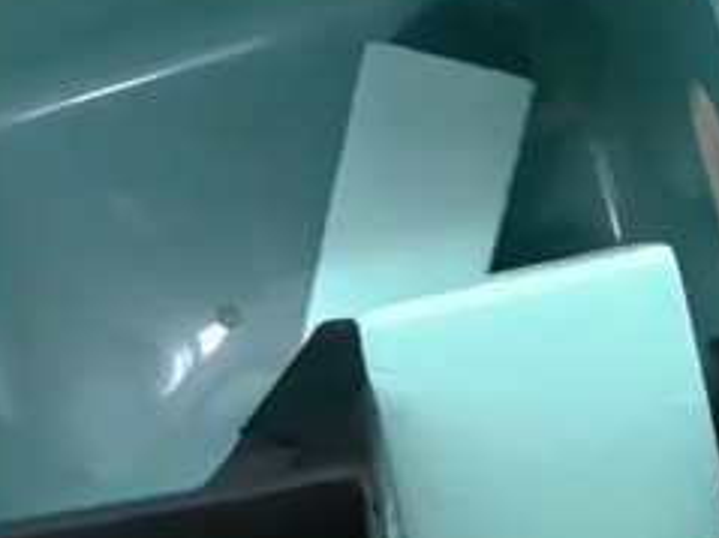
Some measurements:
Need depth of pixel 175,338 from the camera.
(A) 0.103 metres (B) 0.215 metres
(B) 0.215 metres
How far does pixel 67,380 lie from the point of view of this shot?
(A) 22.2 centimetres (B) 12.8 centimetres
(A) 22.2 centimetres
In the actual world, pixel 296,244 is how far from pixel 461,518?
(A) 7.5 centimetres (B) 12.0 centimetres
(B) 12.0 centimetres
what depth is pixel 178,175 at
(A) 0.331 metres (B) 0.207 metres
(B) 0.207 metres
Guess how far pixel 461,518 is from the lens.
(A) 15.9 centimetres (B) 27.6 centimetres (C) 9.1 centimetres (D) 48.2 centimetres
(C) 9.1 centimetres
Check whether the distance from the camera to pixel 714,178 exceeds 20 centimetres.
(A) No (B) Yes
(A) No
